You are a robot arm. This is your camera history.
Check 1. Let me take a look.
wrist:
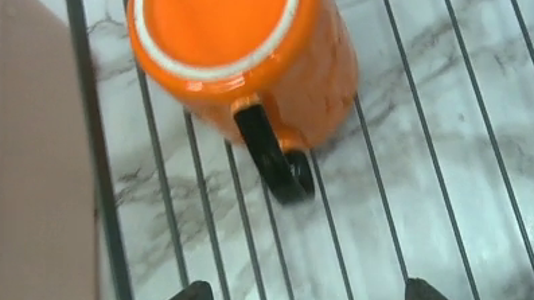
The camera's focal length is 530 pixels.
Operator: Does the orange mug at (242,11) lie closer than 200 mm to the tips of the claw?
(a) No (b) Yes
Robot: b
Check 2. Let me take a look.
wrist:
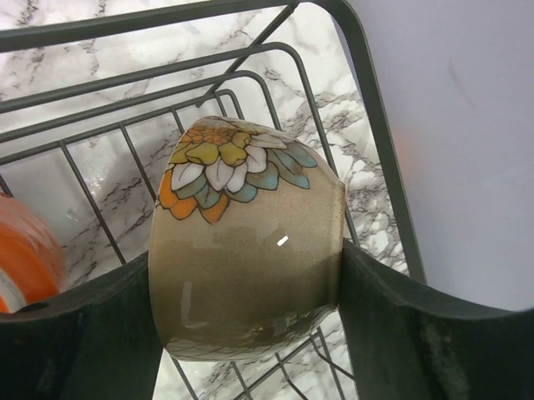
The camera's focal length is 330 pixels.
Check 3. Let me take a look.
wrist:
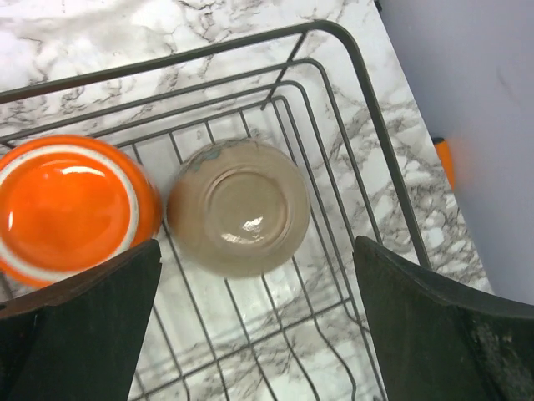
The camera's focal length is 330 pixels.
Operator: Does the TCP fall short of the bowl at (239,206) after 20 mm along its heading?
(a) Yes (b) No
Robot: a
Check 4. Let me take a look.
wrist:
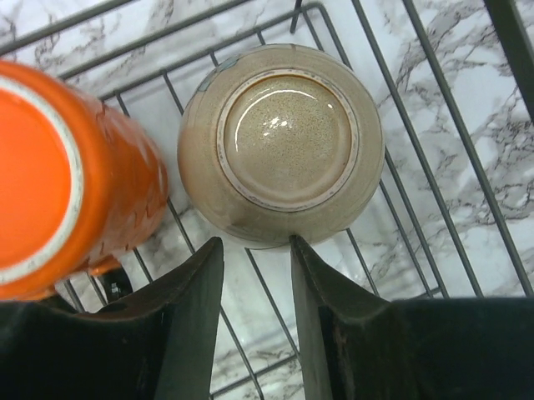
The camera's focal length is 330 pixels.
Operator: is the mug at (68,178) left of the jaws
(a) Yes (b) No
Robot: a
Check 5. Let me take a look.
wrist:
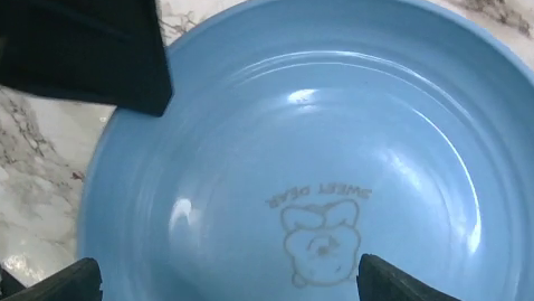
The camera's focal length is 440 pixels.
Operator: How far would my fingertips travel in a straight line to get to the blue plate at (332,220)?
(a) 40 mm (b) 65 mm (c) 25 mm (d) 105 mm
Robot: b
